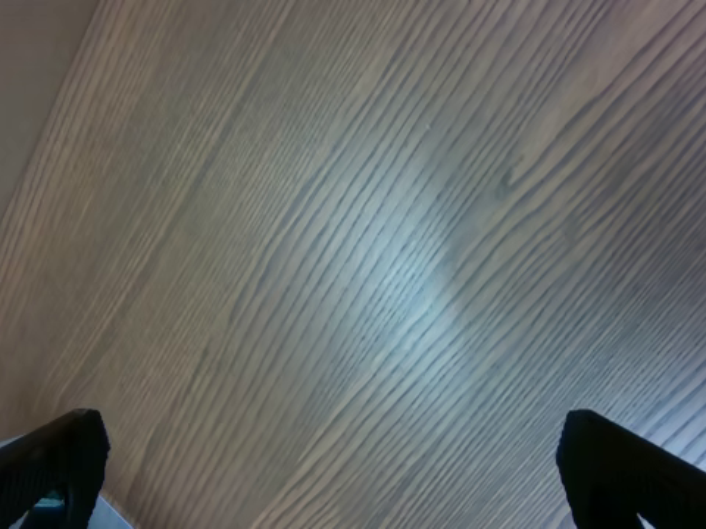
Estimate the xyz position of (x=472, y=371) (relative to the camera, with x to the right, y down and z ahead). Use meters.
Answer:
(0.085, 0.076, 0.345)

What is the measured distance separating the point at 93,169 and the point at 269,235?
185 mm

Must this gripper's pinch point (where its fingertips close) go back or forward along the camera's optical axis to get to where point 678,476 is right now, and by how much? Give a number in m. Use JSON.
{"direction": "back", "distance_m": 0.027}

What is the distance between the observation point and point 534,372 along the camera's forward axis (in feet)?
1.10

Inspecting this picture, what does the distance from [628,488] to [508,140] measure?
0.28 meters

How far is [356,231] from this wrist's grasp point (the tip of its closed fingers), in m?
0.27

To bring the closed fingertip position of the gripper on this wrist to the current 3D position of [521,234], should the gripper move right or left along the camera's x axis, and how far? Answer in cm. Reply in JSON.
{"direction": "right", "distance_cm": 11.9}

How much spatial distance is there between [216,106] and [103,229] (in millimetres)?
157

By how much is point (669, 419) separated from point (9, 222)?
0.58 meters

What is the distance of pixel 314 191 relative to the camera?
36.5cm

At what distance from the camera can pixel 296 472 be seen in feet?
1.27

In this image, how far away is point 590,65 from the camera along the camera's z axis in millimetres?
311

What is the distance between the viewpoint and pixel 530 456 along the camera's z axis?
13.36 inches

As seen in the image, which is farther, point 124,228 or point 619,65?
point 124,228

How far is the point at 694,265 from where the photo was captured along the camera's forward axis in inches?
12.00

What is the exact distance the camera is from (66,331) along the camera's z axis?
0.44m

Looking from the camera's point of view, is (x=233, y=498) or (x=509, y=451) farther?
(x=233, y=498)

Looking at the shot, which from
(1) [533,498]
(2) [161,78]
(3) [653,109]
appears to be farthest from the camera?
(2) [161,78]

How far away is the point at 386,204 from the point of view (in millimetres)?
352

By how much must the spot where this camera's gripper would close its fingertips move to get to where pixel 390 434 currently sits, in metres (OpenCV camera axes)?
(0.034, 0.094, 0.270)

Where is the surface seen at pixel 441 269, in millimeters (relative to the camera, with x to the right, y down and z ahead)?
(63, 4, 345)

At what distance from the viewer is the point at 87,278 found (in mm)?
430

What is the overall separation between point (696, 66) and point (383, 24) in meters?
0.20

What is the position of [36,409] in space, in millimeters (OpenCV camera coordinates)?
(-320, 146, 461)

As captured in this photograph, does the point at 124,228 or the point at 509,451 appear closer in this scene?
the point at 509,451

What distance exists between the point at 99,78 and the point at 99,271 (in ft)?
0.57

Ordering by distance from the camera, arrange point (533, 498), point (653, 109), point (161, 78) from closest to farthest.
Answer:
point (653, 109) < point (533, 498) < point (161, 78)
